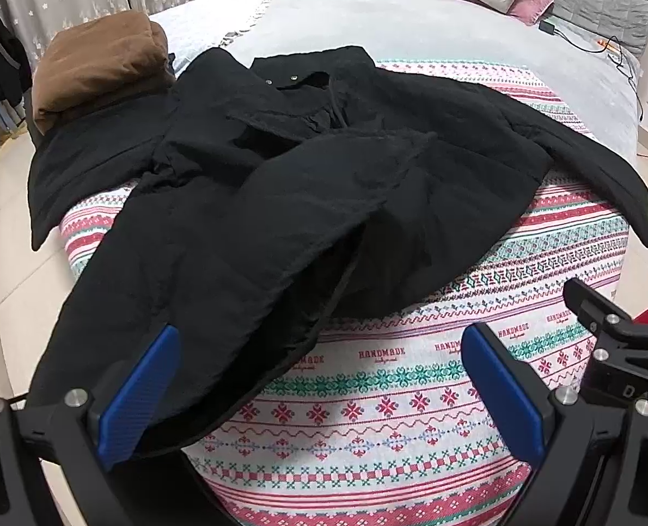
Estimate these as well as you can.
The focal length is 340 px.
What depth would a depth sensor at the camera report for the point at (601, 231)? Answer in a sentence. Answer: The point at (601, 231) has a depth from the camera of 35.4 cm.
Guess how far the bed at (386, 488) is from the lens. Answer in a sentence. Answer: The z-distance from the camera to the bed at (386, 488) is 21.8 cm.
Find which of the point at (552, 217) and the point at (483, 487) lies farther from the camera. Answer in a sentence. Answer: Of the point at (552, 217) and the point at (483, 487), the one farther from the camera is the point at (552, 217).
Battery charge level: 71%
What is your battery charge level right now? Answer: 71%
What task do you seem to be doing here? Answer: It looks like I am folding or arranging clothes.
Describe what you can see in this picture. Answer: A black jacket is spread out on a round surface covered with a red, green and white patterned cloth, with a folded brown item beside it, a bed behind, and black gripper parts with blue pads in the foreground.
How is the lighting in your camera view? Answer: The scene is brightly and fairly evenly lit.
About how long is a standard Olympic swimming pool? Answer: An Olympic swimming pool is 50 metres long.
